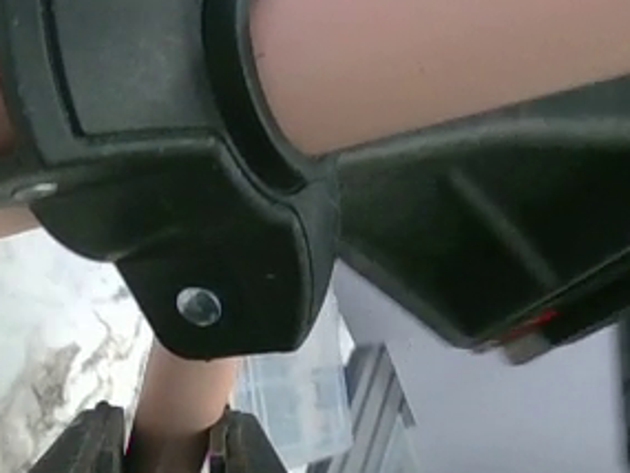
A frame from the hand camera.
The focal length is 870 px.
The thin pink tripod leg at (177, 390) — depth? Maybe 131 millimetres.
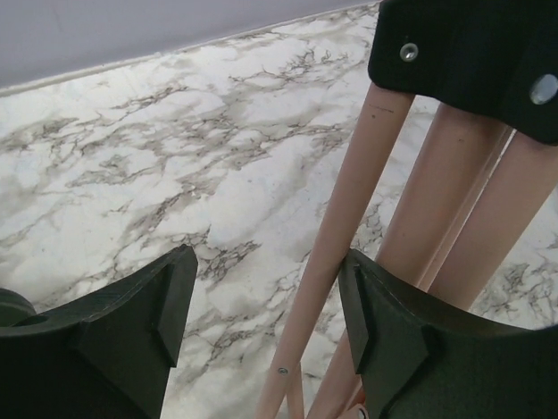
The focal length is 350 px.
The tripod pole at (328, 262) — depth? Maybe 137 millimetres.
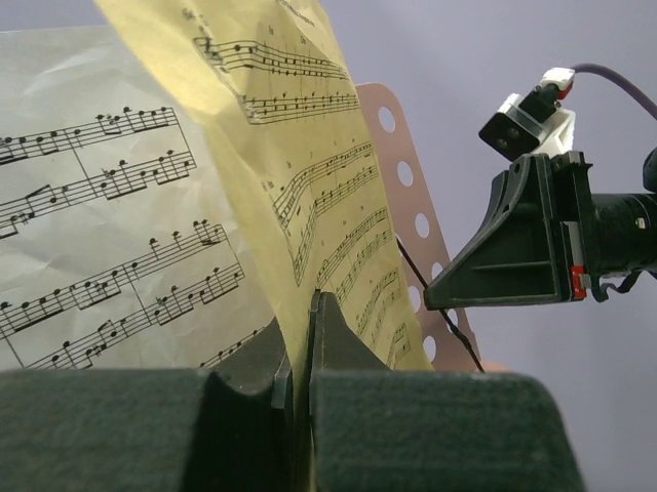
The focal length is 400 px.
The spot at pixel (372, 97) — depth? Maybe 295 millimetres.
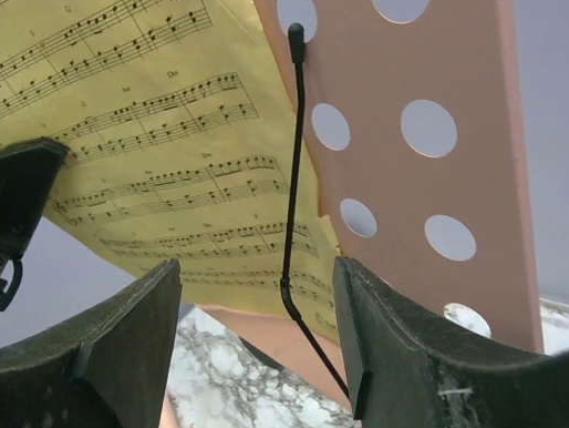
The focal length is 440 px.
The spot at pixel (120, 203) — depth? Maybe 262 millimetres.
